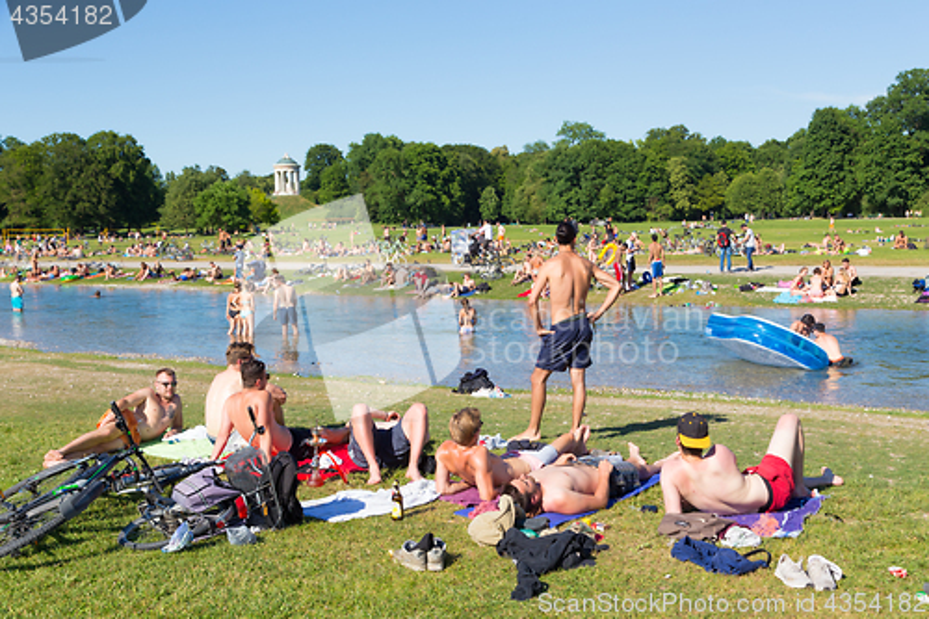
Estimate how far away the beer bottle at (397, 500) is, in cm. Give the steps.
Edges: (397, 480), (397, 520)
Actual size across the line of sight ≈ 31.2 cm
Size in the image = 520 - 480 = 40 px
Focal length ≈ 700 px
Distance = focal length * actual size / size in the image = 700 * 31.2 / 40 = 546.0 cm
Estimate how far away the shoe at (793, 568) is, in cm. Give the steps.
Edges: (774, 574), (807, 574)
Actual size across the line of sight ≈ 20.2 cm
Size in the image = 807 - 774 = 33 px
Distance = focal length * actual size / size in the image = 700 * 20.2 / 33 = 428.5 cm
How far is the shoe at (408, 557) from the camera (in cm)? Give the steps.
Edges: (391, 552), (426, 552)
Actual size across the line of sight ≈ 23.1 cm
Size in the image = 426 - 391 = 35 px
Distance = focal length * actual size / size in the image = 700 * 23.1 / 35 = 462.0 cm
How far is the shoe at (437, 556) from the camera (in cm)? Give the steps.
Edges: (436, 537), (436, 571)
Actual size across the line of sight ≈ 22.2 cm
Size in the image = 571 - 537 = 34 px
Distance = focal length * actual size / size in the image = 700 * 22.2 / 34 = 457.1 cm
